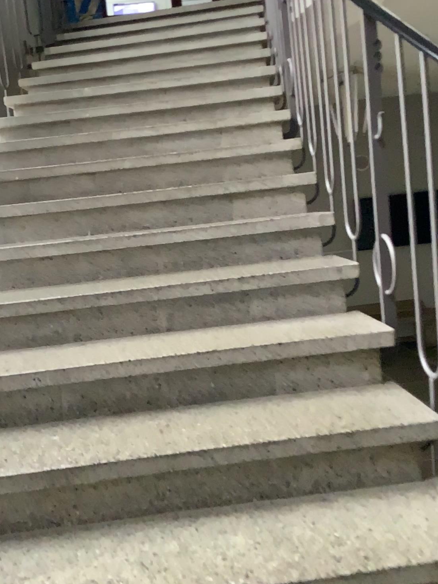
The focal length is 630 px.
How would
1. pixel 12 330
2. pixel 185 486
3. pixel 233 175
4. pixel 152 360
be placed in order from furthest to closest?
1. pixel 233 175
2. pixel 12 330
3. pixel 152 360
4. pixel 185 486

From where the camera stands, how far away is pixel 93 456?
1.49 meters

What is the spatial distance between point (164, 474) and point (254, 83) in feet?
8.80

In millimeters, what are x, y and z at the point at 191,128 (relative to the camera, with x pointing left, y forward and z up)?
(139, 3200, 836)

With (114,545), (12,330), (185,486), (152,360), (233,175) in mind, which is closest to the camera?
(114,545)

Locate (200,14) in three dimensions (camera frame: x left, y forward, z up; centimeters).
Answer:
(14, 486, 215)

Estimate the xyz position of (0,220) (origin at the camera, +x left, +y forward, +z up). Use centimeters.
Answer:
(92, 262, 30)

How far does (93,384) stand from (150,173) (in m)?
1.37

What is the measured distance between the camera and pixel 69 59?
14.4ft

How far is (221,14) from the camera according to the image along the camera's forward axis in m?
4.76

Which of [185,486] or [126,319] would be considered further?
[126,319]

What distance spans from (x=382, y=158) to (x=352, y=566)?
1093 millimetres

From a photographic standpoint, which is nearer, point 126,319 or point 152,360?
point 152,360

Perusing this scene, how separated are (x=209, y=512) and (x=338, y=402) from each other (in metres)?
0.45

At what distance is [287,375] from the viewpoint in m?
1.80

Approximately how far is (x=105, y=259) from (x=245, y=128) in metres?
1.16

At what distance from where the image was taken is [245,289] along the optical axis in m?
2.07

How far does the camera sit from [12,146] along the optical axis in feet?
10.2

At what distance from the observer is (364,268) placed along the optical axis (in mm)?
2057

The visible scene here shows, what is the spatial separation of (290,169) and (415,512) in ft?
5.71

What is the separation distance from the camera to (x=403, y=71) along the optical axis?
1585mm

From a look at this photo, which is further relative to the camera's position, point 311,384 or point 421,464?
point 311,384

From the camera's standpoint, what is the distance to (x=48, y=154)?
9.95 feet
